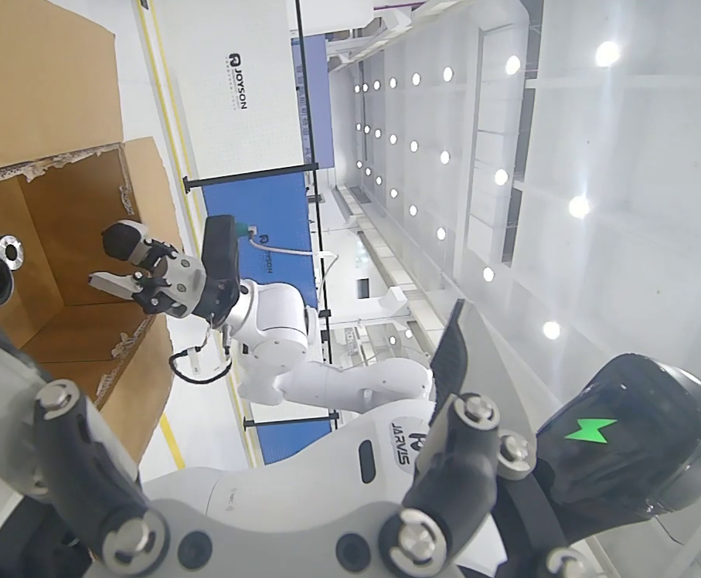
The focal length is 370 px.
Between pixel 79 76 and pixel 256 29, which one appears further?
pixel 256 29

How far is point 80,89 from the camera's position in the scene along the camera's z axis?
304mm

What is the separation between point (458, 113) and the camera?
7.294 meters

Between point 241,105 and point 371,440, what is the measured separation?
8.995 ft

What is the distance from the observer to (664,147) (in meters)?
4.618

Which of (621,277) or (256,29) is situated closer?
(256,29)

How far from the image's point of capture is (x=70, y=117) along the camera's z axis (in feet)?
0.951

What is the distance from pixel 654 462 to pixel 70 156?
70.5 cm

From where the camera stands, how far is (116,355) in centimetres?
38.7

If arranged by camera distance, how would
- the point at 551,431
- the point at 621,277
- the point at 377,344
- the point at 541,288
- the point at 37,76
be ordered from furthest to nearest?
the point at 377,344, the point at 541,288, the point at 621,277, the point at 551,431, the point at 37,76

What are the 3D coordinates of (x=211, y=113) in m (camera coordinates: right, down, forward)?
(-1.027, -1.327, 2.621)

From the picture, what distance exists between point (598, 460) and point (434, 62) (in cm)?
858.7

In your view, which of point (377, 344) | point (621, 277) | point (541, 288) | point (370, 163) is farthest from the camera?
point (370, 163)

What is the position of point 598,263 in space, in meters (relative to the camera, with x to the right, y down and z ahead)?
(3.342, -0.342, 5.601)

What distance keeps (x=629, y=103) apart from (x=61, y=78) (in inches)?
241.28

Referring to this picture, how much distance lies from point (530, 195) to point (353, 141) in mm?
4391

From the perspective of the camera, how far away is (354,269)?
8346 millimetres

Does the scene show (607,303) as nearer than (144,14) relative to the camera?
No

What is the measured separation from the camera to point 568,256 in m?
5.965

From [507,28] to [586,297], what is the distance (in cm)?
427.9

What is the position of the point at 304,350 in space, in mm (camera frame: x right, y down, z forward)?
(-61, 82, 495)

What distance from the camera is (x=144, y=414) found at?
1.364 ft

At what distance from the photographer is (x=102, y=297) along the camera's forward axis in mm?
492
